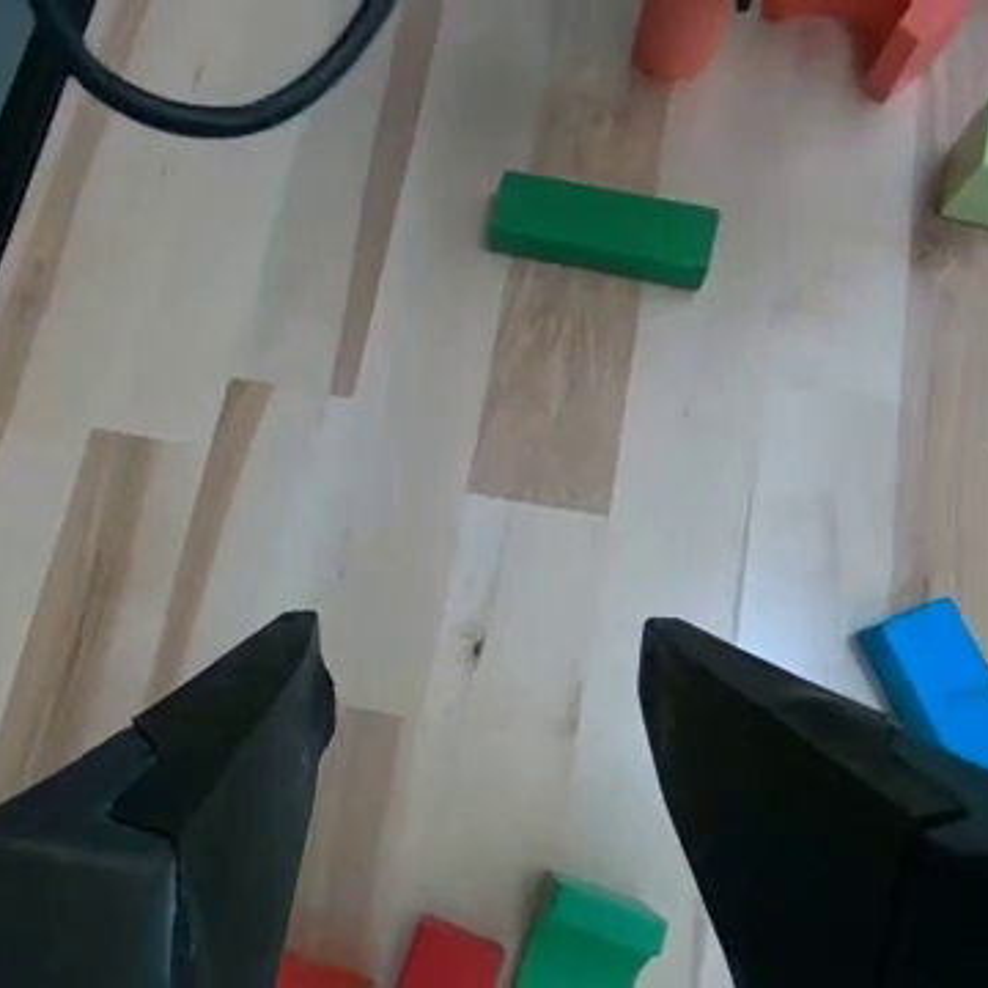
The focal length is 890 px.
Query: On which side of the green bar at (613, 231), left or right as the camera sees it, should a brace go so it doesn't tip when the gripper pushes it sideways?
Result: right
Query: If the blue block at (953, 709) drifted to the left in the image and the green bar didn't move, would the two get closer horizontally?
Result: yes
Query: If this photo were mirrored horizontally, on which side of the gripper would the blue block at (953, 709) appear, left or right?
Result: left
